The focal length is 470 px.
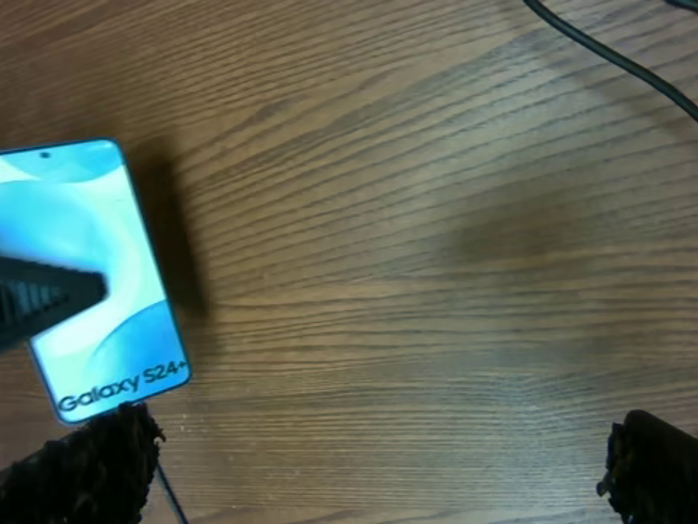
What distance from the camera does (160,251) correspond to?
0.35m

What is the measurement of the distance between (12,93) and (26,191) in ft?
0.47

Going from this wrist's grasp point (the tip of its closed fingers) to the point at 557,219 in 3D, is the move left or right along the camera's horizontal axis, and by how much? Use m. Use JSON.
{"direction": "right", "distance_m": 0.107}

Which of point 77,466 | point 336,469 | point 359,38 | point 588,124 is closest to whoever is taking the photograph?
point 77,466

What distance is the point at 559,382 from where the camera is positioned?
0.880 ft

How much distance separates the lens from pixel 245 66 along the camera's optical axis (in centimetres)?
30.1

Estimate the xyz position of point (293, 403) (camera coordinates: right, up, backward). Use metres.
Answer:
(-0.038, -0.100, -0.336)

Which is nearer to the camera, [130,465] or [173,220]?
[130,465]

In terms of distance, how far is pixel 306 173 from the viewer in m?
0.30

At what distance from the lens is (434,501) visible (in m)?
0.31

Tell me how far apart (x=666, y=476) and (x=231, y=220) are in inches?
11.38

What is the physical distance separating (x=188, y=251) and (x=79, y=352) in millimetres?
92

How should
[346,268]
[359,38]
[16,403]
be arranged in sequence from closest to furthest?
[359,38]
[346,268]
[16,403]

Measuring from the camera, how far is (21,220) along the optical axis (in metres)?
0.28

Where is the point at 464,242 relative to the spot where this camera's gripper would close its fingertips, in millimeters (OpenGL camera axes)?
(60, 46, -178)

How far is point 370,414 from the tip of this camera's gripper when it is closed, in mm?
232

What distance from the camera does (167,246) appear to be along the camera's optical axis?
0.35 metres

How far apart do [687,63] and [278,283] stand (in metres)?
0.26

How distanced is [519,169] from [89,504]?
23.9 cm

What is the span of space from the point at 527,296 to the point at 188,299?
23.4 centimetres

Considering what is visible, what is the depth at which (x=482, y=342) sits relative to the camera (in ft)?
0.92

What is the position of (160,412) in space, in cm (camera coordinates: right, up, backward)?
(-14.5, -11.7, -38.0)

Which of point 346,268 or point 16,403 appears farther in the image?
point 16,403

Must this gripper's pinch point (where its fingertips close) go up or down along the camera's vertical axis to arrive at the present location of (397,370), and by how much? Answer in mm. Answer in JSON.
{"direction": "down", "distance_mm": 35}

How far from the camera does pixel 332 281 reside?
0.31m

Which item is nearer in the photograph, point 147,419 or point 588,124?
point 147,419

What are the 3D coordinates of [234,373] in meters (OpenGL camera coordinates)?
(-0.081, -0.080, -0.348)
